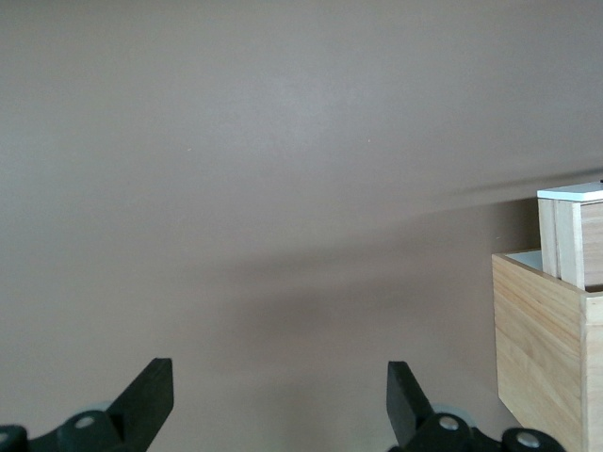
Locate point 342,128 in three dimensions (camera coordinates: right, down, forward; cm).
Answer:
(5.6, -15.0, 54.1)

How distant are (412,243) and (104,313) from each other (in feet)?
1.680

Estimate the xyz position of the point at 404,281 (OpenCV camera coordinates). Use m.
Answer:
(0.160, 0.082, 0.583)

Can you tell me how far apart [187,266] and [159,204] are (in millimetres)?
105

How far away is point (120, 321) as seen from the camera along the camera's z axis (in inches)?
23.58

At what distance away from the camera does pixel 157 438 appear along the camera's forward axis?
634mm

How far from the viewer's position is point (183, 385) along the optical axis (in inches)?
24.38

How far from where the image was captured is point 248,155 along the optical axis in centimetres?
54.9

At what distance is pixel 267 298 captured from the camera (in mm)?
590

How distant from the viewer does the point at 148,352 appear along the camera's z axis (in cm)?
60.8

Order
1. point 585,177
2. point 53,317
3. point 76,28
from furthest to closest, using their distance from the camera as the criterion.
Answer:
1. point 53,317
2. point 585,177
3. point 76,28

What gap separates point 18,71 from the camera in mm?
527

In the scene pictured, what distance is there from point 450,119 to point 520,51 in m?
0.133

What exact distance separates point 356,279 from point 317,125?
0.804 feet

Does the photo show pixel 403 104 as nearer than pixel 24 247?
Yes

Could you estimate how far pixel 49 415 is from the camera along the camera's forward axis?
0.630 meters

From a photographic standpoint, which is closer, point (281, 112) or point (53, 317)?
point (281, 112)
